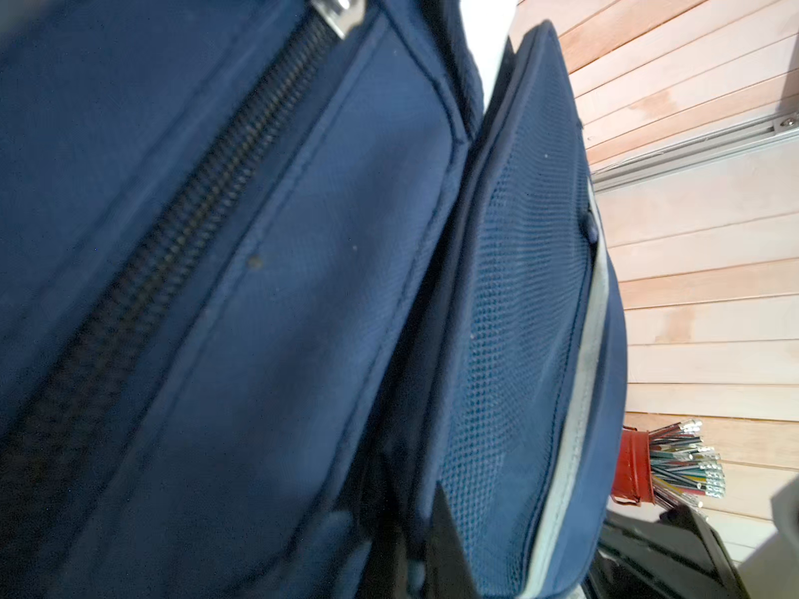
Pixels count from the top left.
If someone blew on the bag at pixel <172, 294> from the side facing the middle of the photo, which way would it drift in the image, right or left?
left

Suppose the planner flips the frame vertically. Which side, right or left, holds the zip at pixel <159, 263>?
left

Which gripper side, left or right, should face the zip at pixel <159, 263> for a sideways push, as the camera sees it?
left

